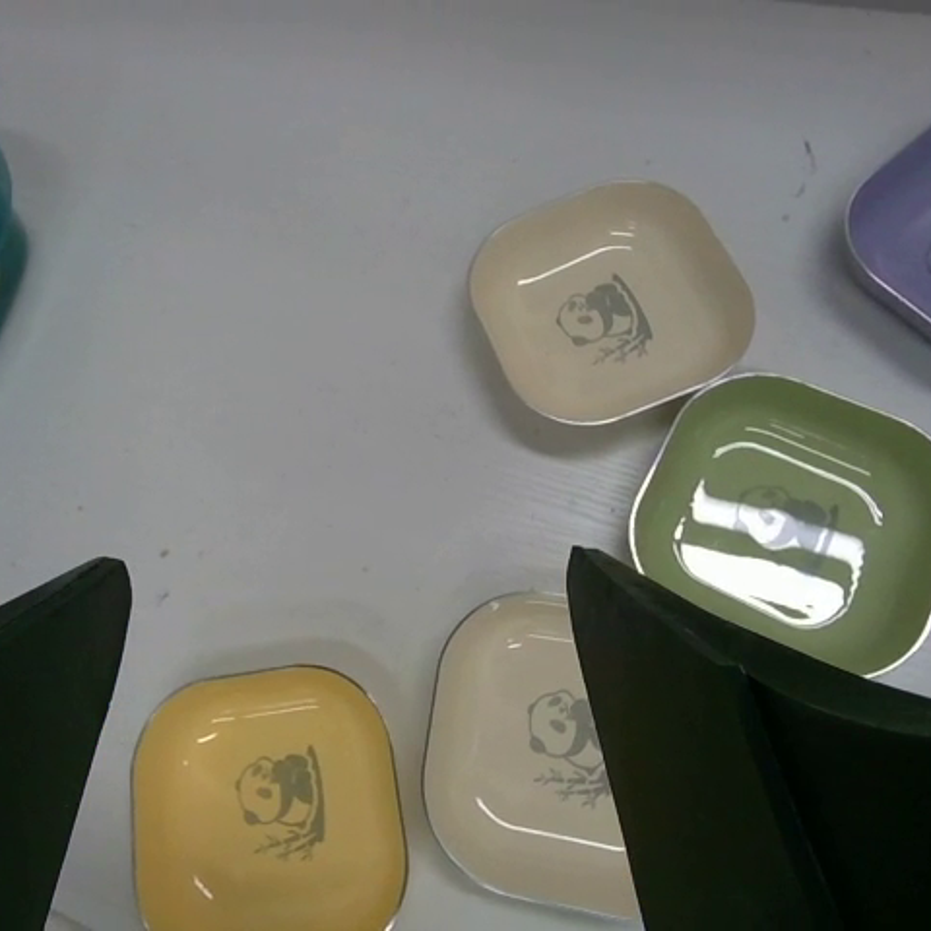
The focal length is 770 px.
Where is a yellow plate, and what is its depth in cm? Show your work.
Location: (268, 829)
Edge pixels: (134, 799), (398, 799)
Size in the image = 398 − 134 = 264 px
True size ≈ 14.1 cm
Distance from the camera = focal length × true size / size in the image = 770 × 14.1 / 264 = 41.1 cm
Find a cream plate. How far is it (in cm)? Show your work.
Location: (613, 305)
Edge pixels: (498, 354), (723, 249)
Size in the image = √((723 − 498)² + (354 − 249)²) = 248 px
True size ≈ 14.1 cm
Distance from the camera = focal length × true size / size in the image = 770 × 14.1 / 248 = 43.8 cm
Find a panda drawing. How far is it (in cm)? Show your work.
Location: (278, 790)
Edge pixels: (273, 758), (293, 853)
Size in the image = √((293 − 273)² + (853 − 758)²) = 97 px
True size ≈ 4.9 cm
Distance from the camera = focal length × true size / size in the image = 770 × 4.9 / 97 = 38.9 cm
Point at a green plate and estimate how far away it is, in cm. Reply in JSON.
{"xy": [800, 513], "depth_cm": 40.9}
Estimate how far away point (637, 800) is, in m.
0.113
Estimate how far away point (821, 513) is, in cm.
40.7
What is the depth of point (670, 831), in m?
0.100
